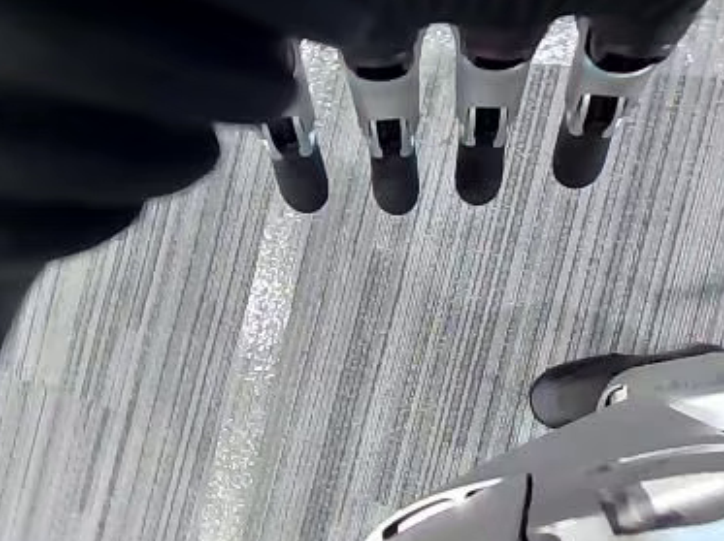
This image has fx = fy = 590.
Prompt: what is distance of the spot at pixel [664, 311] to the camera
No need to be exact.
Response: about 532 millimeters

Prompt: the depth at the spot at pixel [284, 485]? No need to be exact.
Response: about 640 millimeters

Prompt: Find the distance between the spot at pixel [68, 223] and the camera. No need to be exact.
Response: about 73 millimeters

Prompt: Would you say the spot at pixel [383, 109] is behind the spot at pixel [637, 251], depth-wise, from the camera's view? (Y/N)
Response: N

